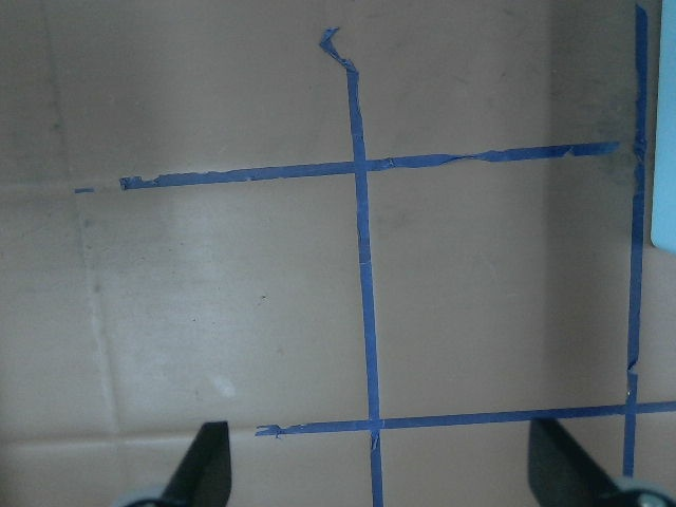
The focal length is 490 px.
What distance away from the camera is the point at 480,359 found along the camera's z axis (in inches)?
17.74

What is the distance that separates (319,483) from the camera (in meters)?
0.476

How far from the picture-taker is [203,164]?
1.386 ft

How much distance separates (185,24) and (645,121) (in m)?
0.394

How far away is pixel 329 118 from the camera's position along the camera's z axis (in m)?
0.414

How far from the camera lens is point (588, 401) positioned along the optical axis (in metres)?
0.457

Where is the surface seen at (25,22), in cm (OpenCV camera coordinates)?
(-26.6, -19.0, 40.3)

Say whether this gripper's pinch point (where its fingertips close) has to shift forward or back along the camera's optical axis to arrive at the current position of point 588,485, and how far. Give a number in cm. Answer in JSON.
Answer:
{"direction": "back", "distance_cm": 4.9}

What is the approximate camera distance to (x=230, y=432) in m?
0.468

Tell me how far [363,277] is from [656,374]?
11.32 inches

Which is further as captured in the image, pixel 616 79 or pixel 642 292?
pixel 642 292

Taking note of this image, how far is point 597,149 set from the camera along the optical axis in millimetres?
416

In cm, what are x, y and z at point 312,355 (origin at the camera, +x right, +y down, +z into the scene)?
(-3.0, 9.8, 45.2)

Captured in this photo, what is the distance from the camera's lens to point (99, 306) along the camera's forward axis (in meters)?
0.447

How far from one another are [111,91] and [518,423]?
0.471 m

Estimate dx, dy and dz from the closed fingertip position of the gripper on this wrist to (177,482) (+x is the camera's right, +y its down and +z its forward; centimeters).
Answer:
(-4.9, -0.7, -4.8)

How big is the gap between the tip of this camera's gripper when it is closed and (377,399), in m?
0.311

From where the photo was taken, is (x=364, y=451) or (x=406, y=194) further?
(x=364, y=451)

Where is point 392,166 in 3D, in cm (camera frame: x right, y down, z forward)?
(4.1, -7.2, 42.1)

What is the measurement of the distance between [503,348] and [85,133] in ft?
1.366

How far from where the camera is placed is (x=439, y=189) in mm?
423

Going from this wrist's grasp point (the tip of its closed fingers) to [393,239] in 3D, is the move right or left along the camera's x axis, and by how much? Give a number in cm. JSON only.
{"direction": "right", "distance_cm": 3.3}

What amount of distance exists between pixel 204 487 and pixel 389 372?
13.70 inches

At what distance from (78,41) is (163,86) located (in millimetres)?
78
